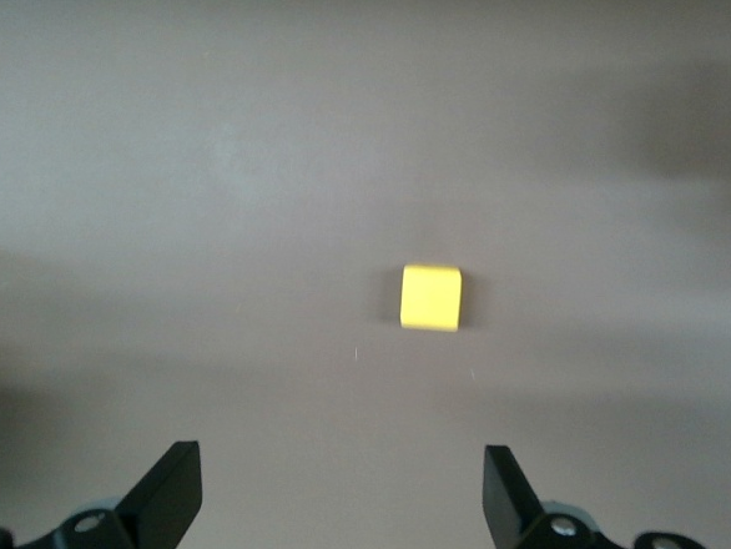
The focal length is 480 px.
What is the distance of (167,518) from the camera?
12.7 cm

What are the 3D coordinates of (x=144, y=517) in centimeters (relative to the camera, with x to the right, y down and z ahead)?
(-5.3, 5.8, 11.4)

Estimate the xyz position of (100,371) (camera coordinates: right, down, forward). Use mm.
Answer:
(-294, 108, 539)

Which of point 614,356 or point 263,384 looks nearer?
point 614,356

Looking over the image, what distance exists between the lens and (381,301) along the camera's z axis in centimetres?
47.6

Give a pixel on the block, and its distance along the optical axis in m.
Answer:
(430, 298), 0.409 m

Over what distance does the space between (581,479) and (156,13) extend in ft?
2.047

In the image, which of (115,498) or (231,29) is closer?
(231,29)

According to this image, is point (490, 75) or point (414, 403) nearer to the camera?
point (490, 75)

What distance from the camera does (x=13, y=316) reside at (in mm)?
552

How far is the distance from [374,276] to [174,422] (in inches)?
10.89

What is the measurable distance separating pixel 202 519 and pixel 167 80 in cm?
47.2

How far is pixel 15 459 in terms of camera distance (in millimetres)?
571

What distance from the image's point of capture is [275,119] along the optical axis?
47.7cm

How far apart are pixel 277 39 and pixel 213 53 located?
6.7 cm

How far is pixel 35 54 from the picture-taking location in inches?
20.31

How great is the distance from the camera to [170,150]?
50.0cm

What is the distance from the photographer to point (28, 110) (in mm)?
524
